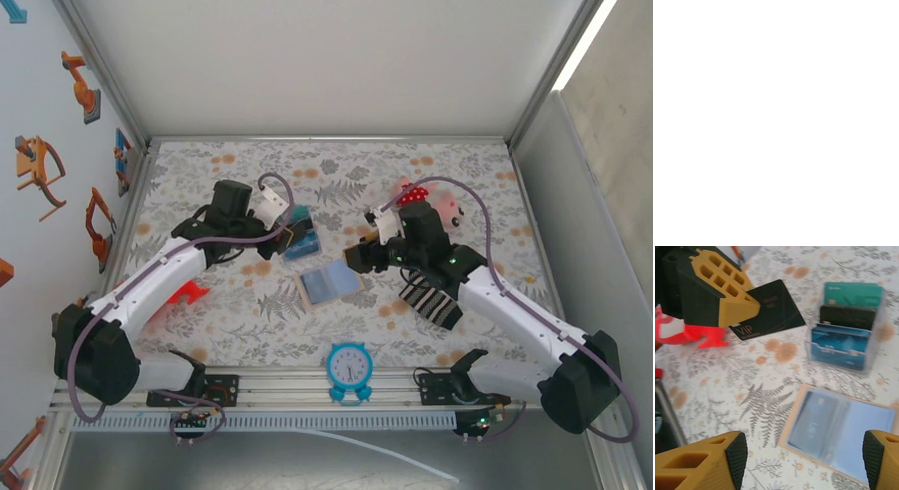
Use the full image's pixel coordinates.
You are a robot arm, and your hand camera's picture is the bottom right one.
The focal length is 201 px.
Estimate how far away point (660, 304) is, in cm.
17.7
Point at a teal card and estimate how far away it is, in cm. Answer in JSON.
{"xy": [853, 294], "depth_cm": 30.6}
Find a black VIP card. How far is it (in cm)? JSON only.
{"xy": [770, 309], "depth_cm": 19.3}
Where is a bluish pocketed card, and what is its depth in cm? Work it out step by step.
Position in the image: (816, 421)
Edges: (803, 451), (825, 394)
Size in the image = √((825 - 803)² + (451 - 394)²) = 61 px
Actual size ≈ 8.8 cm
Distance = focal length × actual size / size in the image = 201 × 8.8 / 61 = 29.0 cm
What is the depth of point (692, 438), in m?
0.380
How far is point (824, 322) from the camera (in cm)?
32.6
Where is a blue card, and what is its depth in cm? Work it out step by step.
Position in the image: (839, 345)
Edges: (811, 344), (864, 353)
Size in the image = √((864 - 811)² + (353 - 344)²) = 54 px
Actual size ≈ 8.5 cm
Distance = focal length × actual size / size in the image = 201 × 8.5 / 54 = 31.6 cm
